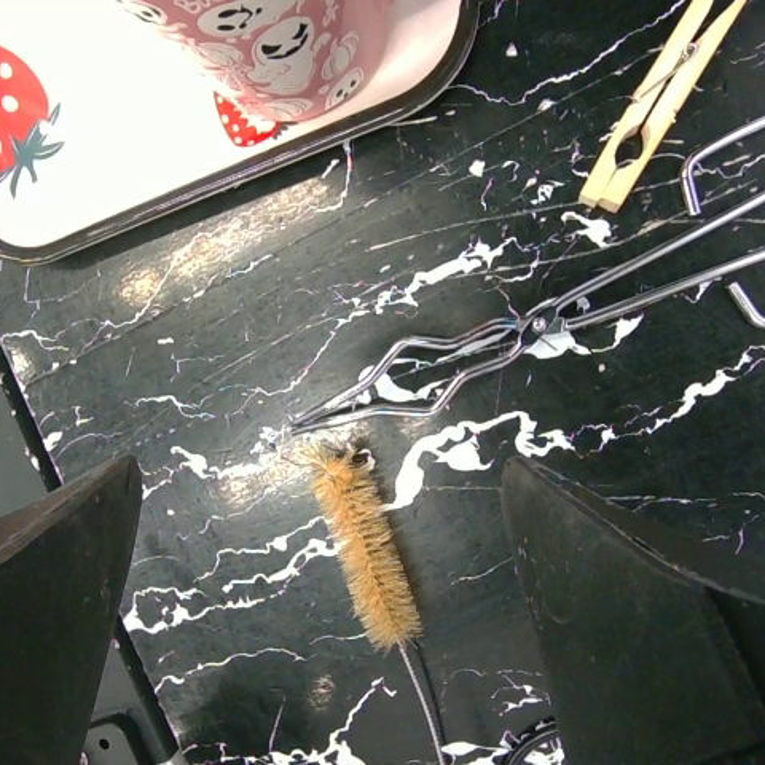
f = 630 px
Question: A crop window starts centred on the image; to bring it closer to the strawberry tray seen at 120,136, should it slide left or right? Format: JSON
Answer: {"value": "left"}

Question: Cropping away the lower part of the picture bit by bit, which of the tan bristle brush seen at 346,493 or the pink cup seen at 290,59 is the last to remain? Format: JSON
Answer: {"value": "the pink cup"}

